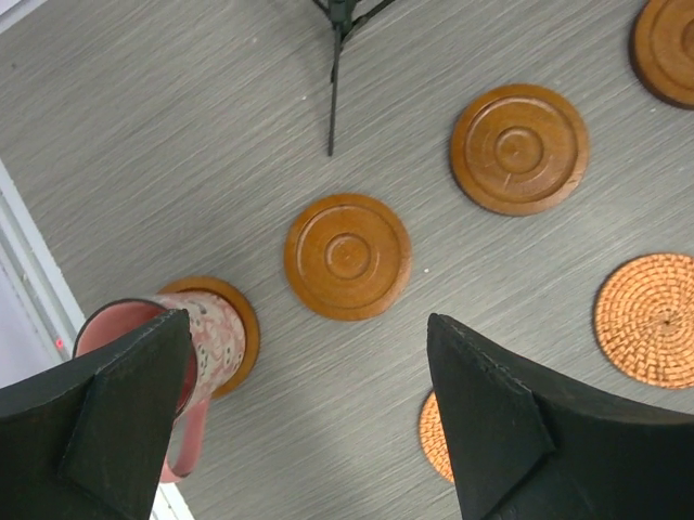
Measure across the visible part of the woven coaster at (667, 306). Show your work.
Actual span ≈ 10.6 cm
Opposite edges: (650, 384), (687, 256)
Span in the image = √((687 - 650)² + (384 - 256)²) = 133 px
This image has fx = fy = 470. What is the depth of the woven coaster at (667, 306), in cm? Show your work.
Depth = focal length · actual span / span in the image = 470 · 10.6 / 133 = 37.5 cm
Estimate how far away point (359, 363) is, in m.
0.41
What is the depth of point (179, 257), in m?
0.43
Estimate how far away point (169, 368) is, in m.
0.13
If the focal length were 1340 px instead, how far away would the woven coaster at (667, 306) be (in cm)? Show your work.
Depth = focal length · actual span / span in the image = 1340 · 10.6 / 133 = 106.8 cm
